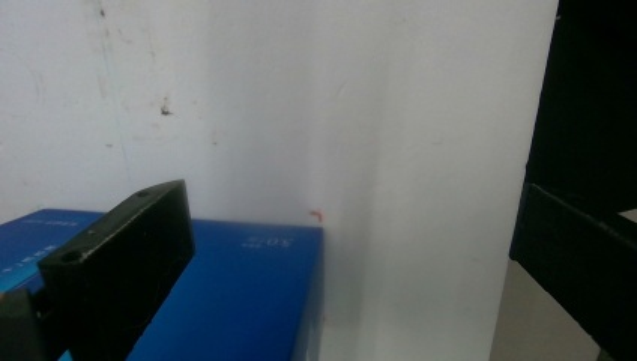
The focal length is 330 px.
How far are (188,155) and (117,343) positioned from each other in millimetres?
199

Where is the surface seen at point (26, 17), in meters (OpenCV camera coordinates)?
(-0.208, -0.116, 0.231)

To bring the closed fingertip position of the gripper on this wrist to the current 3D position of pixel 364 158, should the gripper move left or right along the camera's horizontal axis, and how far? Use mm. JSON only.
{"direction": "right", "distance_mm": 23}

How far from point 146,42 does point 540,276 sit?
0.847 ft

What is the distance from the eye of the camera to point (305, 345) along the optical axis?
0.581 feet

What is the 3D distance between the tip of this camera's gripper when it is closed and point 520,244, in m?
0.053

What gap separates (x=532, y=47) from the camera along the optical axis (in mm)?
200

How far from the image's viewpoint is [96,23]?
0.226 meters

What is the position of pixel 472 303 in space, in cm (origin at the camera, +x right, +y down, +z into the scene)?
(12.3, 9.8, 26.0)

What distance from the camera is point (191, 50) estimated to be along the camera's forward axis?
8.84 inches

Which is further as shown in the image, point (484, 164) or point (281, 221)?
point (281, 221)

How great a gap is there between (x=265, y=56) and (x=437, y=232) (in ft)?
0.582

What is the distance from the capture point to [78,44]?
9.15 inches

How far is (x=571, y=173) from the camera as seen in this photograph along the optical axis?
0.316m

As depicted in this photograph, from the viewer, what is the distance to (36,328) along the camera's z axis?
0.052m

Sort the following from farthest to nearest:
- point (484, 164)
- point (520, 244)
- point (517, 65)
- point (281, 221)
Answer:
point (281, 221) → point (484, 164) → point (517, 65) → point (520, 244)

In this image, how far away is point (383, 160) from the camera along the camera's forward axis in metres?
0.233

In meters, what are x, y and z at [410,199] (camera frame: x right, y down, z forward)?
(0.067, 0.013, 0.239)

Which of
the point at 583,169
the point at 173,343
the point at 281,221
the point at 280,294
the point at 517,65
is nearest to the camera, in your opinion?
the point at 173,343

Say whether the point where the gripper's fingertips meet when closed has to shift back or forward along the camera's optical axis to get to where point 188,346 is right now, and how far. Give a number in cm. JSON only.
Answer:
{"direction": "forward", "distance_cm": 3.1}

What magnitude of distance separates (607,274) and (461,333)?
0.781 feet

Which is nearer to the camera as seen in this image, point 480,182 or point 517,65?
point 517,65

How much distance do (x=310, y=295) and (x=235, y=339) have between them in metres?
0.053

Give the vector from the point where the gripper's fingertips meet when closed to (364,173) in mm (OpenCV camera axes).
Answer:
(23, -13, 124)

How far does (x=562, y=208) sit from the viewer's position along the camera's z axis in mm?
75

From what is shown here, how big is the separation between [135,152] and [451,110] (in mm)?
236

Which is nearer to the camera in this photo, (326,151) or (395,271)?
(326,151)
